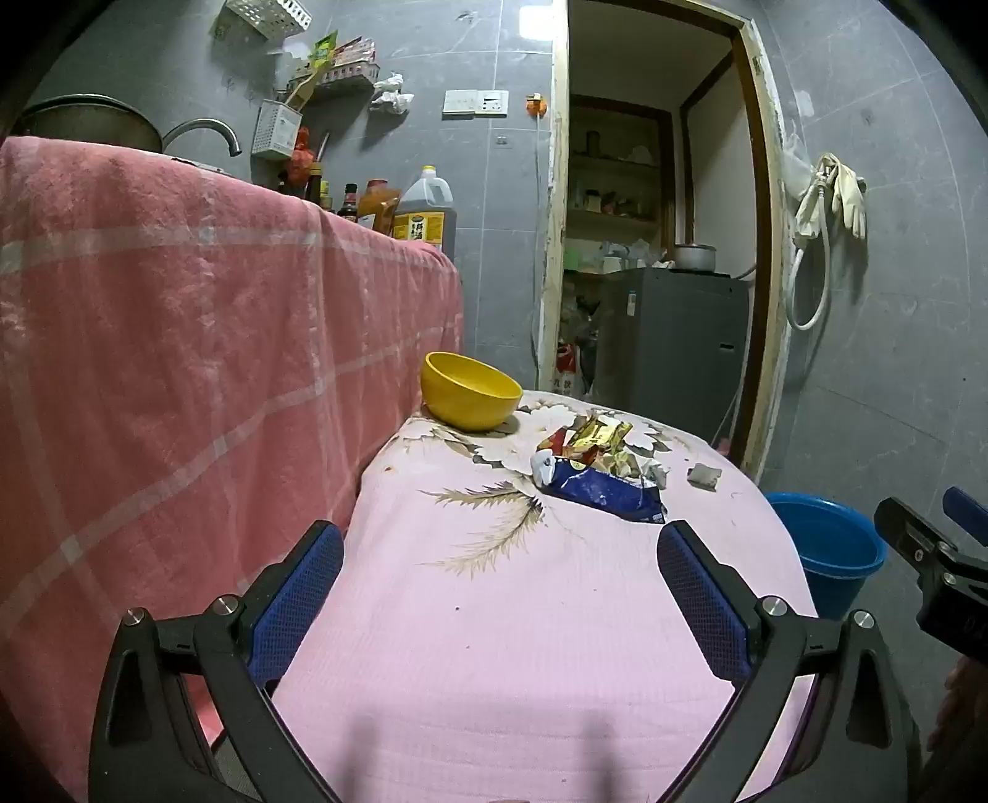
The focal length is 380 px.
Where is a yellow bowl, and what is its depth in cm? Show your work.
Pixel: (471, 391)
Endpoints: (421, 374), (511, 414)
Size in the image = √((511 − 421)² + (414 − 374)²) = 98 px
Physical size ≈ 12.4 cm
Depth = focal length × physical size / size in the image = 380 × 12.4 / 98 = 48.1 cm
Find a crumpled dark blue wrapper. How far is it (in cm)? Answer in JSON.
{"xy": [609, 491], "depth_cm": 33.5}
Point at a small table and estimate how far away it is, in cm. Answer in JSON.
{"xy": [494, 649], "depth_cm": 18.5}
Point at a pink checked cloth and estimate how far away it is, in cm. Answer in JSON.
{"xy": [186, 322], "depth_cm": 12.3}
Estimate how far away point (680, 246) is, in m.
1.353
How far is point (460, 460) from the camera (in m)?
0.389
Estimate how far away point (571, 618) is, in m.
0.211
